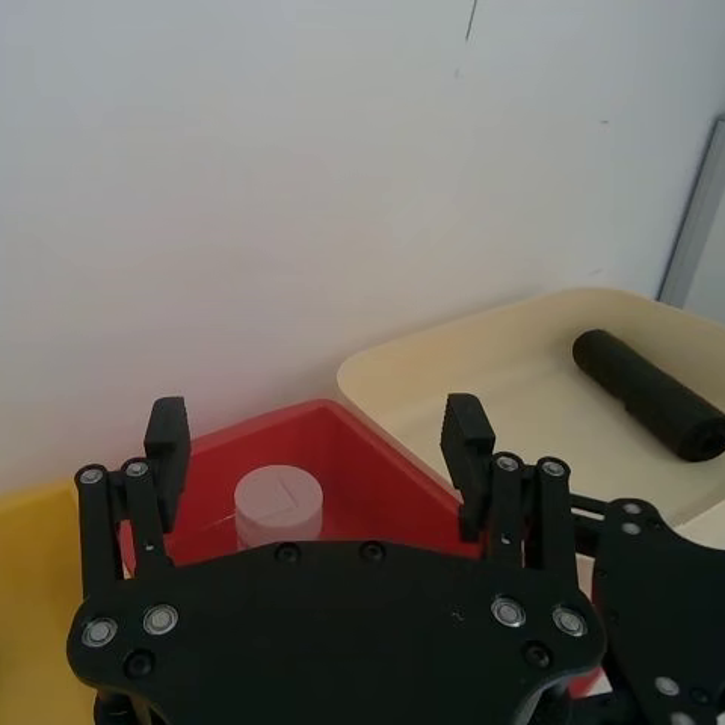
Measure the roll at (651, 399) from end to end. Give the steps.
Actual size ≈ 17.6 cm
Endpoints: (574, 345), (724, 451)
Apparent size = sqrt((724 - 574)^2 + (451 - 345)^2) = 184 px
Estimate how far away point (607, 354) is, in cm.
59.9
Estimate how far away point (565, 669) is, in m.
0.096
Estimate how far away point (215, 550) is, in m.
0.412
